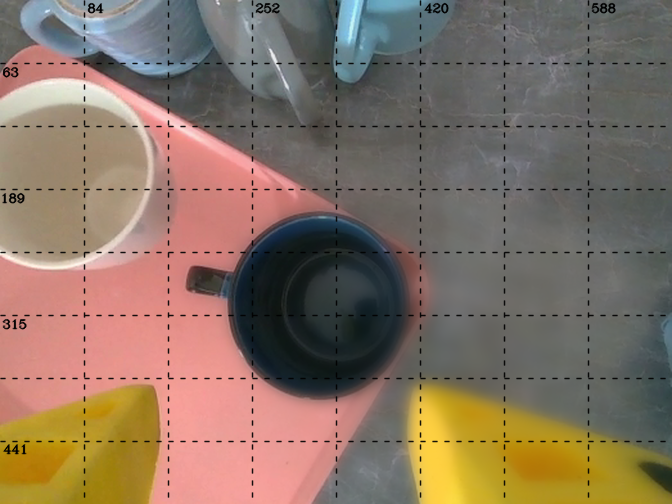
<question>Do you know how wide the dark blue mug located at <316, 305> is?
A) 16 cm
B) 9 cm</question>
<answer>B) 9 cm</answer>
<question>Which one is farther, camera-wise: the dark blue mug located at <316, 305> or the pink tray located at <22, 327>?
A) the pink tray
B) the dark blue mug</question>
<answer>A) the pink tray</answer>
